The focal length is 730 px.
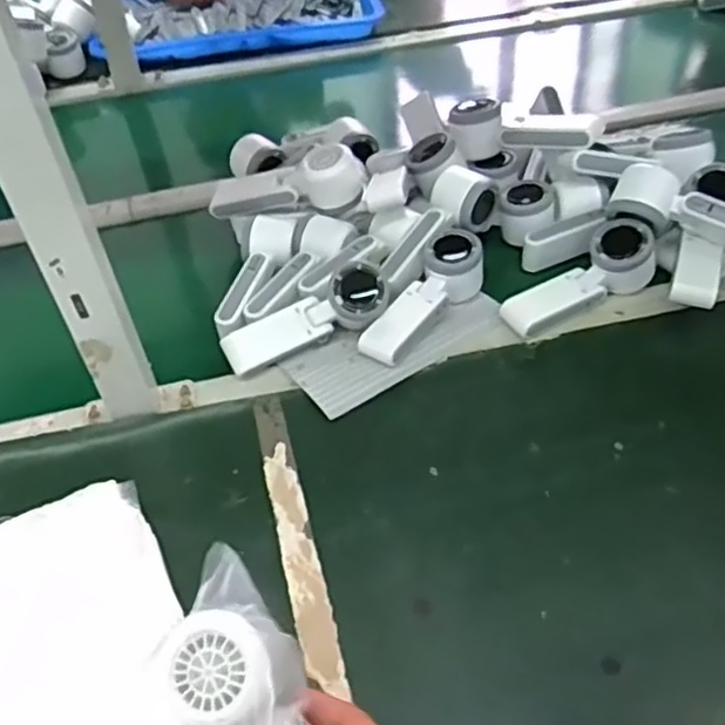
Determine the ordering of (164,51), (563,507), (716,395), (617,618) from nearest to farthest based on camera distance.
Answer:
(617,618)
(563,507)
(716,395)
(164,51)

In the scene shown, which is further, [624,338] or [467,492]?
[624,338]

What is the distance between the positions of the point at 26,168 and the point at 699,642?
0.541 m

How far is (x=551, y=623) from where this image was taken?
1.671 feet

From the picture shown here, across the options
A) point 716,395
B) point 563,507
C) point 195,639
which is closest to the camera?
point 195,639

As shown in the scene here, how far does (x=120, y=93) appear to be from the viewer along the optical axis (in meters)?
1.125

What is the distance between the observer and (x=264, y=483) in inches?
23.43

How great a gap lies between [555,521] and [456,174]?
1.215 ft

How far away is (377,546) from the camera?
21.97 inches

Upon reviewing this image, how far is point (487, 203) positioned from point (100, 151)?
67.9 cm

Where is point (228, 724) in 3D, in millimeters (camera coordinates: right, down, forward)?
(-64, 171, 336)

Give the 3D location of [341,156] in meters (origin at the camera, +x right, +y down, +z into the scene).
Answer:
(-0.021, -0.212, 0.758)

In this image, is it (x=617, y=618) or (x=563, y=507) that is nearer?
(x=617, y=618)

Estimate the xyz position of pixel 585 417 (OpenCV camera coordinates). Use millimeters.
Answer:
(196, 48, 641)

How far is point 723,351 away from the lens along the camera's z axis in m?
0.690

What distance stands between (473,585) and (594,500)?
12.7 cm

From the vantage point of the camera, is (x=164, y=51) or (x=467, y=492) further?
(x=164, y=51)

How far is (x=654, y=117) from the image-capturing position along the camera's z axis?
976 millimetres

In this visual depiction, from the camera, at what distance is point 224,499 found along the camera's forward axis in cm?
58.9

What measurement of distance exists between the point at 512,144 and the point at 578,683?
0.557m

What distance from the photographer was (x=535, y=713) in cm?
47.0

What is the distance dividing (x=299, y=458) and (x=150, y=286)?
0.573 meters

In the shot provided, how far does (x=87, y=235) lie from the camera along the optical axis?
0.519 meters
